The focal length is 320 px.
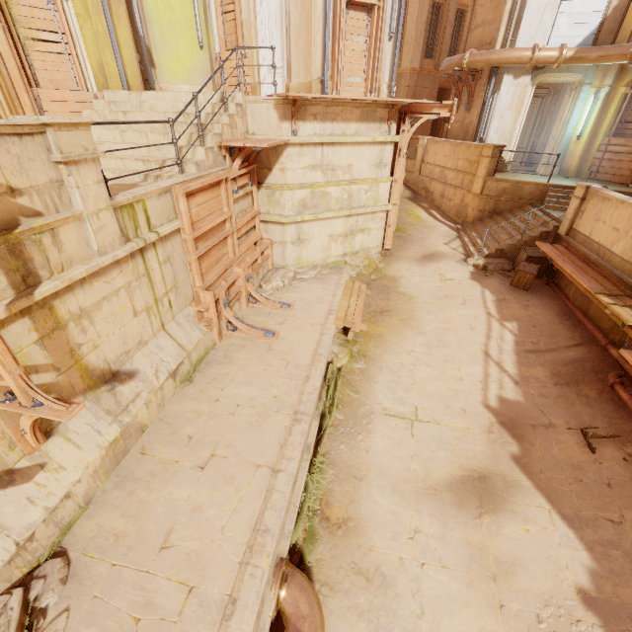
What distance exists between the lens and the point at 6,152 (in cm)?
337

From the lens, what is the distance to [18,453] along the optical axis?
12.6ft

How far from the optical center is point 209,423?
18.6 feet

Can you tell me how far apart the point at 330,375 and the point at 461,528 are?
3794 mm

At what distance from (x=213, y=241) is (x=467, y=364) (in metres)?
6.89

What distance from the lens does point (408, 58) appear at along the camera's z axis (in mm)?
19156

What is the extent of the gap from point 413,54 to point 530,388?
20.9m

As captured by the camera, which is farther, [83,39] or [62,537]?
[83,39]

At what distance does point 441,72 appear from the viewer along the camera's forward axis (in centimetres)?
1408

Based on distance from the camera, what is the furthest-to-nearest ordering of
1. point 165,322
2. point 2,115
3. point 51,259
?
point 2,115 > point 165,322 > point 51,259

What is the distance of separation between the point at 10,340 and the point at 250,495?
3582 mm

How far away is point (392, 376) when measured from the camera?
786cm

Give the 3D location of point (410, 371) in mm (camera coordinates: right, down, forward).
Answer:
(2382, 1409, 7980)

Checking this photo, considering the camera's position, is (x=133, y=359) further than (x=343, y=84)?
No

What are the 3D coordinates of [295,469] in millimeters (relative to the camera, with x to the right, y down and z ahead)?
(-316, 2399, 4938)

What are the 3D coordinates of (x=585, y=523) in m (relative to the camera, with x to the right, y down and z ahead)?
(4.44, 3.43, 5.21)

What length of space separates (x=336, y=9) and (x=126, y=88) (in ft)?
22.1

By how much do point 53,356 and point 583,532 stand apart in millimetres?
8368

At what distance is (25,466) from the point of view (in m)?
3.88

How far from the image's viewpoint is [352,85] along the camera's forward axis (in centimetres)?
1107

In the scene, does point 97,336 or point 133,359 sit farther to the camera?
point 133,359

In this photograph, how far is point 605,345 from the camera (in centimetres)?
729

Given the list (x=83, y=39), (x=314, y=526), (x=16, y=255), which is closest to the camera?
(x=16, y=255)
